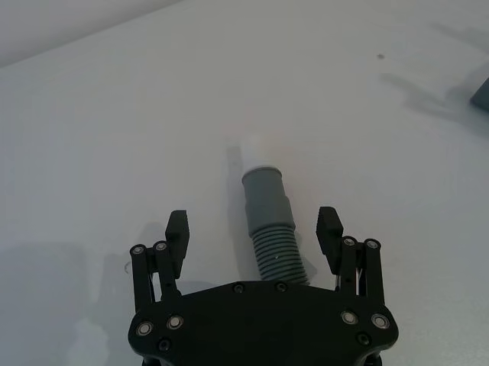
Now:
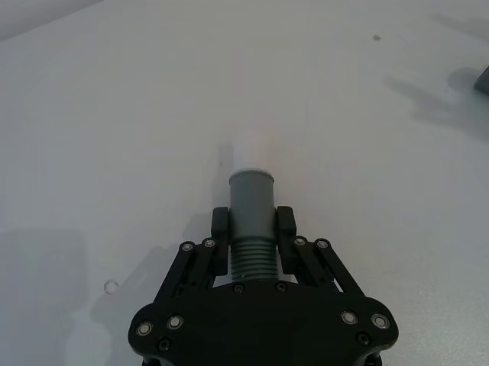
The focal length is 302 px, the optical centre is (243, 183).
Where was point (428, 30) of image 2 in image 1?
[427, 49]
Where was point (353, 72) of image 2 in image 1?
[357, 86]
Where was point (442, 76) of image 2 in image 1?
[442, 91]
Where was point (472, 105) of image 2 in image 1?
[471, 118]
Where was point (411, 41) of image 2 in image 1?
[411, 59]
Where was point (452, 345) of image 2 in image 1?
[457, 343]
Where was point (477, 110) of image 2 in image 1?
[476, 123]
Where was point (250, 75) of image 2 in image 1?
[260, 87]
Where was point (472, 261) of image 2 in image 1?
[474, 263]
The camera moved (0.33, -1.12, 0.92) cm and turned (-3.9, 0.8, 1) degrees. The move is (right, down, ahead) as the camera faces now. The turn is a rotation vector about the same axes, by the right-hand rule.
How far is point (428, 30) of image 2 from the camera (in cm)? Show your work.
Match in image 1: (427, 49)
Lens distortion: small
With the camera's turn undone = (427, 49) rotated by (3.9, -0.8, -1) degrees = (425, 22)
Shift in y = 22 - 30 = -8 px, too small to triangulate
Depth: about 24.2 cm
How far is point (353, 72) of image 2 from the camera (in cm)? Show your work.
Match in image 1: (357, 86)
Lens distortion: small
With the camera's turn undone = (357, 86) rotated by (3.9, -0.8, -1) degrees = (353, 61)
Shift in y = 61 - 72 = -11 px
Pixels from centre = 61 - 183 = -122 px
Depth = (focal length * move down - pixels from centre * move ahead) / shift = (302 * (-1.12) - (-122) * 0.92) / (-11) = (-338.24 - (-112.24)) / (-11) = -226 / (-11) = 20.5 cm
